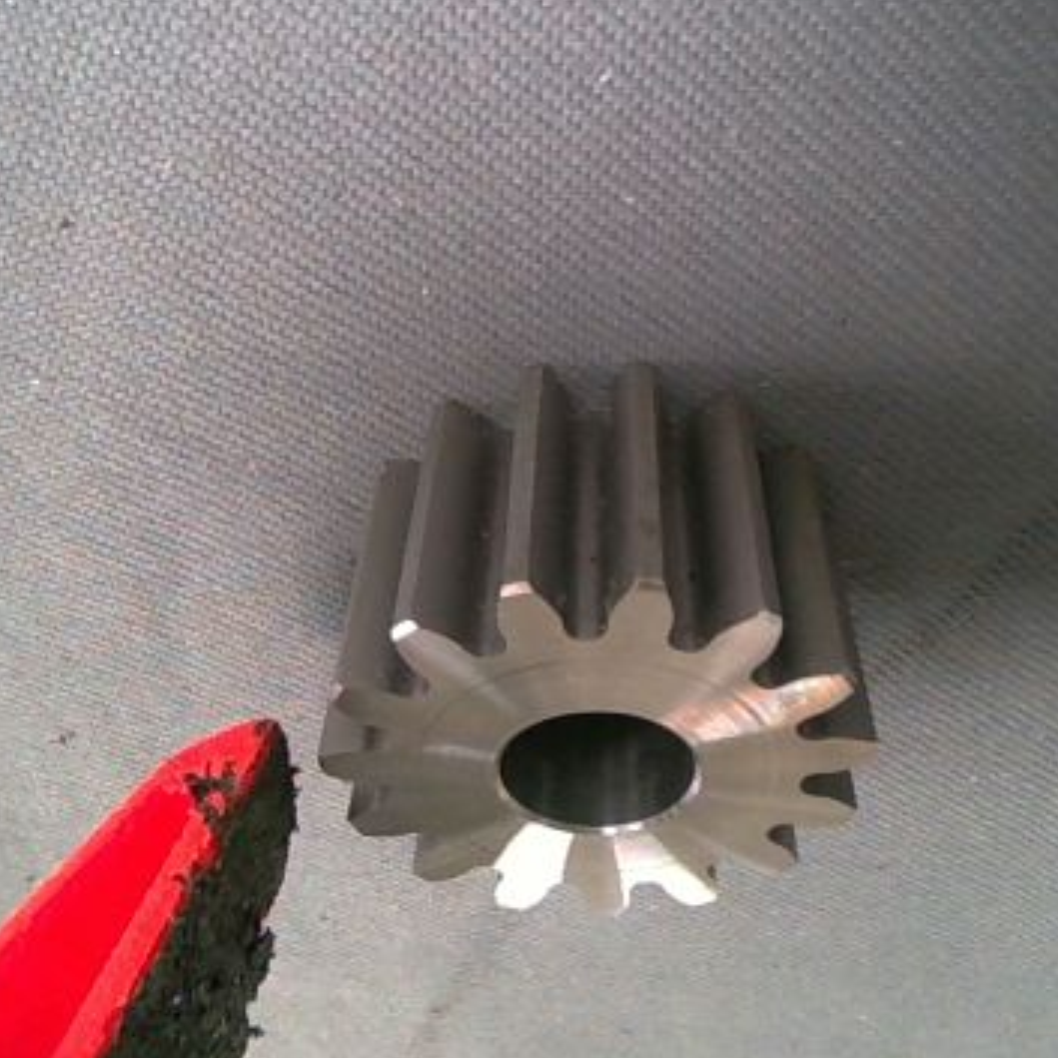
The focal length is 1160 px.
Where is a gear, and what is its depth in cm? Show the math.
Location: (600, 687)
Edge pixels: (345, 648), (848, 633)
Size in pixels = √((848 - 345)² + (648 - 633)²) = 503 px
True size ≈ 3.6 cm
Depth = focal length × true size / size in pixels = 1160 × 3.6 / 503 = 8.3 cm
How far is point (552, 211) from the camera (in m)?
0.084
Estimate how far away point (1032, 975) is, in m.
0.158
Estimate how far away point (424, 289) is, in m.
0.088
